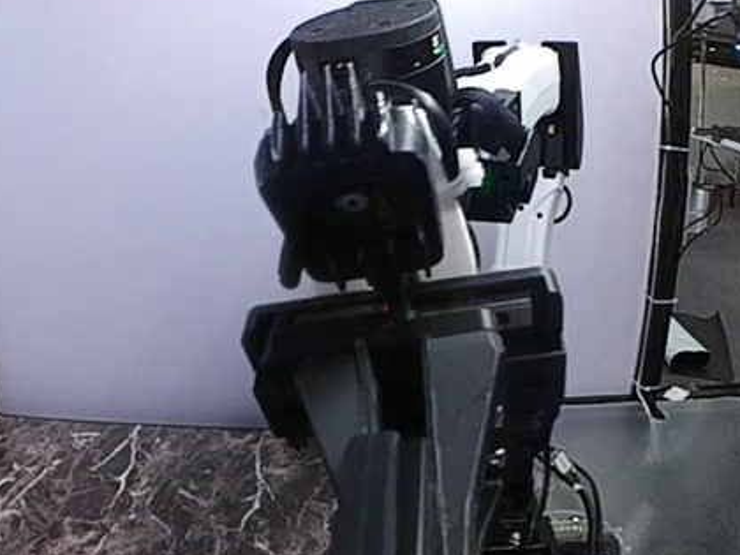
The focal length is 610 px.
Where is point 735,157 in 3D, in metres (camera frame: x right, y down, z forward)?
(0.533, -0.182, 0.764)

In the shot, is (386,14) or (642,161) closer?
(386,14)

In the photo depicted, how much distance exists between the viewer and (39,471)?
63.3 cm

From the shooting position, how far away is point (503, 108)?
0.291m

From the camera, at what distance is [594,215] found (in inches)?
29.23

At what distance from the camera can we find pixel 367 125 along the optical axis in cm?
11.8

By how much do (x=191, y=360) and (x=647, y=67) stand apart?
0.725m

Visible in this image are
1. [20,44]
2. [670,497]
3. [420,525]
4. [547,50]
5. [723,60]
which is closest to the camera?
[420,525]

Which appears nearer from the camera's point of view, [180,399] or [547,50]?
[547,50]

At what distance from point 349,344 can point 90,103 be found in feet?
2.307

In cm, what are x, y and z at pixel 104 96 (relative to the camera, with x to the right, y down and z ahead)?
(-34.6, -24.1, 71.9)

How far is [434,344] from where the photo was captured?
165 mm

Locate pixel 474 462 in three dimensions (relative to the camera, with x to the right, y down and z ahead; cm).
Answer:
(2.6, 4.6, 14.3)

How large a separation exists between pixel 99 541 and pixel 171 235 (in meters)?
0.402

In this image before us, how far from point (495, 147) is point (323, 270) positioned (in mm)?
155

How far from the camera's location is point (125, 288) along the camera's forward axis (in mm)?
790

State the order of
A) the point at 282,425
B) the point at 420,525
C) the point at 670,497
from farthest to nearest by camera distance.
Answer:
1. the point at 670,497
2. the point at 282,425
3. the point at 420,525

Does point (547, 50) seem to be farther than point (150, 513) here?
No

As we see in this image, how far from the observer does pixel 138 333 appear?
808 millimetres

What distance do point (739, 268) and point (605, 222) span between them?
4.267m

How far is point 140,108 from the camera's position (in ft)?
2.372

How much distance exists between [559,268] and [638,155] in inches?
7.17

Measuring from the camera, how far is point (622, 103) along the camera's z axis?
69.9 cm
